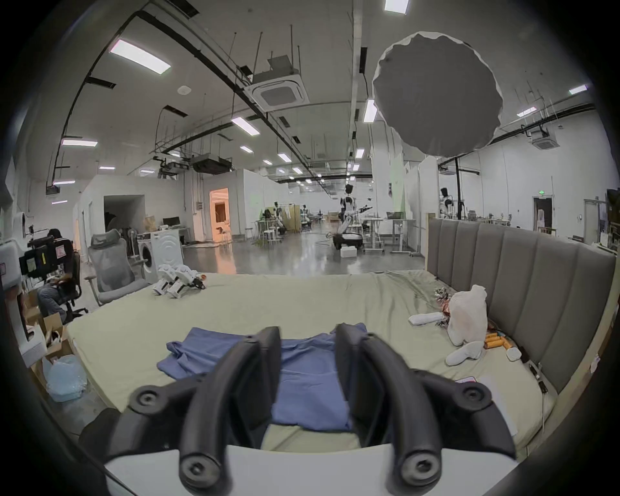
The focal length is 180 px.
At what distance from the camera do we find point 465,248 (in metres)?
0.638

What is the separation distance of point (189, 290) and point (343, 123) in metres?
7.950

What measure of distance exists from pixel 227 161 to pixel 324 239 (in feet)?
17.488

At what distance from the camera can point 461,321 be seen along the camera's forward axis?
0.406 meters

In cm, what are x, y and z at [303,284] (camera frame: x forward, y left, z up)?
(105.2, 4.1, -20.8)

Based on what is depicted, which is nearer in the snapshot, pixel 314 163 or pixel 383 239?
pixel 383 239

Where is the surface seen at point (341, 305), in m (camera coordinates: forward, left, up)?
(0.769, -0.137, -0.249)

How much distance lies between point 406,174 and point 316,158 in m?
4.992

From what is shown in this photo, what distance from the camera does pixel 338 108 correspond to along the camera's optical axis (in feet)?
18.098

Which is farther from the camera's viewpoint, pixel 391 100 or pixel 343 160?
pixel 343 160

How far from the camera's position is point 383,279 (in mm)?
1010

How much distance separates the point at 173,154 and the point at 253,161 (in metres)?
3.604

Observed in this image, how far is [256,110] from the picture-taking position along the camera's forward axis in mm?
3615

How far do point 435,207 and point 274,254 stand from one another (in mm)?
3555

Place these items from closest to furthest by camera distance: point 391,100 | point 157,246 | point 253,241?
point 391,100
point 157,246
point 253,241

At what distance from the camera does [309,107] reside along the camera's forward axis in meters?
5.586

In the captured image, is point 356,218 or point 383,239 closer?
point 356,218

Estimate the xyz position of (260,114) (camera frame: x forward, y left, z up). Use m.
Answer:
(3.860, 1.298, 3.515)

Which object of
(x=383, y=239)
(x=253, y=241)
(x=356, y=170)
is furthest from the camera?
(x=356, y=170)

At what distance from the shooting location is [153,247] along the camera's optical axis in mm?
2044

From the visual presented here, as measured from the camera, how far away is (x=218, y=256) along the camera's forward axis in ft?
14.775

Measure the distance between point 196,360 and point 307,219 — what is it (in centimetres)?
700.8

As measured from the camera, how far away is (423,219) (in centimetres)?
291.1
